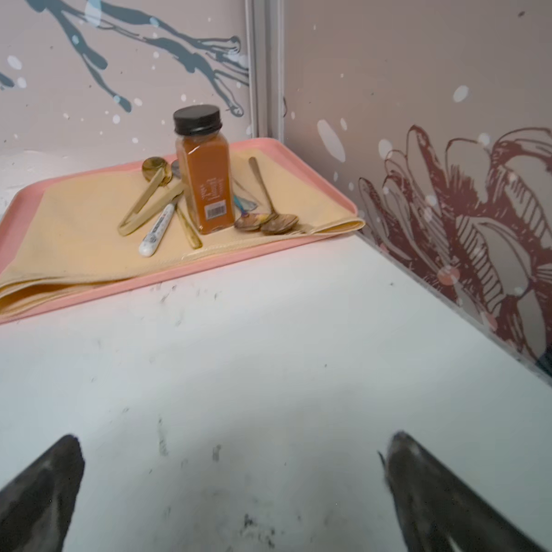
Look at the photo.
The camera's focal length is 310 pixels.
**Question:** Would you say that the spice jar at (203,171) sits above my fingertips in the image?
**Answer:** Yes.

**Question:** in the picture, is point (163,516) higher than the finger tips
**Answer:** No.

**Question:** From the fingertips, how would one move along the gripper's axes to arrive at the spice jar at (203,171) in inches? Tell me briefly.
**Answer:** Approximately 1.1 inches to the left, 1.5 inches up and 9.1 inches forward.

